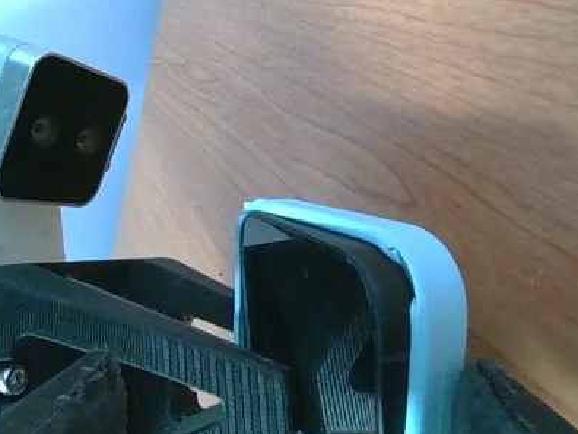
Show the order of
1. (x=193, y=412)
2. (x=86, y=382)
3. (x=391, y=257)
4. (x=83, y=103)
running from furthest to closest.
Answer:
1. (x=83, y=103)
2. (x=193, y=412)
3. (x=391, y=257)
4. (x=86, y=382)

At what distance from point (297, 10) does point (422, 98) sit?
87 mm

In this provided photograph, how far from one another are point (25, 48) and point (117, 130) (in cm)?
4.2

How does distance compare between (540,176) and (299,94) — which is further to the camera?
(299,94)

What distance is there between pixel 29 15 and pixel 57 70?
34.4 cm

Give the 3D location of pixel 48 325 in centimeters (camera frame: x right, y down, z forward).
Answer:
(-5.2, 2.3, 12.5)

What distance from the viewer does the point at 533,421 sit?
72 millimetres

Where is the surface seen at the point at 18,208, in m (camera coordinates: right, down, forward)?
(-0.084, -0.003, 0.177)

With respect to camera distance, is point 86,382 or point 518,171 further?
point 518,171

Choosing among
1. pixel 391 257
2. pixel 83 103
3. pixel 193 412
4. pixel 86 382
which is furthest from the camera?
pixel 83 103

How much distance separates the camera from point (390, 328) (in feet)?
0.30

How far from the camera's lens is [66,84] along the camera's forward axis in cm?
16.1

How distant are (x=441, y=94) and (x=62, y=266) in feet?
0.37

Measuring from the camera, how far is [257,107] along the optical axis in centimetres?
23.4

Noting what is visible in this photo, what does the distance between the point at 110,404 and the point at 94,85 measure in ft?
0.36

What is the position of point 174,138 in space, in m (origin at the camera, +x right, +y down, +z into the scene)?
(-0.068, -0.047, 0.339)

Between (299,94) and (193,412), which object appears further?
(299,94)

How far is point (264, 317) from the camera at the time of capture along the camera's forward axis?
13.0 centimetres

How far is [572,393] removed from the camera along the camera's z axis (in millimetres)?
103

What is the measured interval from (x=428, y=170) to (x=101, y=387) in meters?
0.09

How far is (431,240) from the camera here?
0.333 feet

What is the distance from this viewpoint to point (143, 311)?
13.0 cm

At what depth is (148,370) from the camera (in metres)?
0.12
